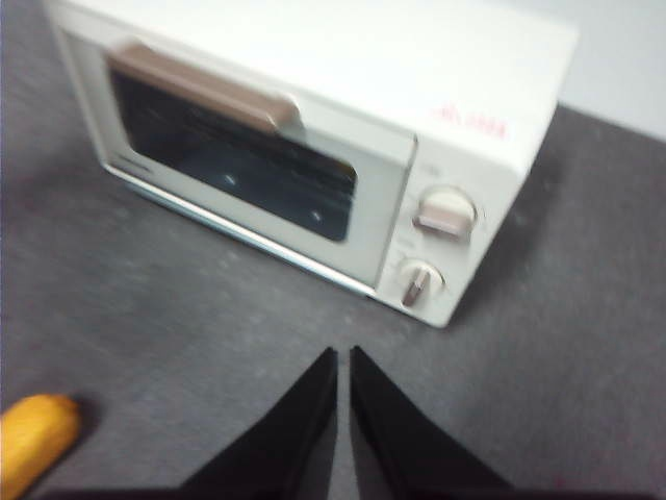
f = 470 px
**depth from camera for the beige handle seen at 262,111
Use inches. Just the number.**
11.2

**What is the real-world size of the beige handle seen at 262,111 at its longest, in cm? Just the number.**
13.2

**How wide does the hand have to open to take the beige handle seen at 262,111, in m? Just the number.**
0.021

